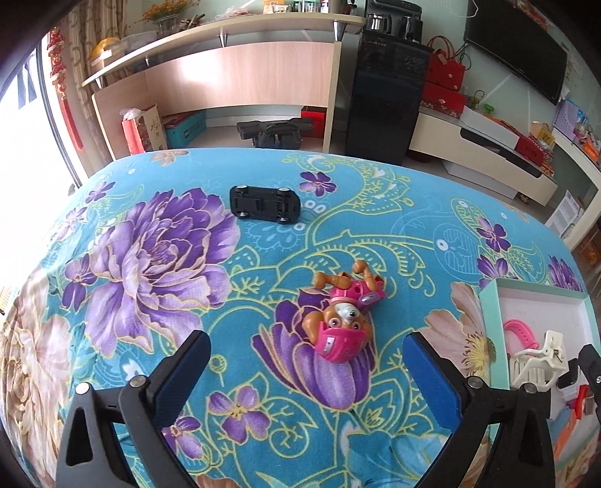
Query: I'd like to know the width of the black toy car at (x=265, y=205). Answer in cm. Return JSON.
Result: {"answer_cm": 3.4}
Query: What's the depth of the black toy car at (x=265, y=205) in this frame in cm? Return JSON.
Result: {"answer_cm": 21.7}
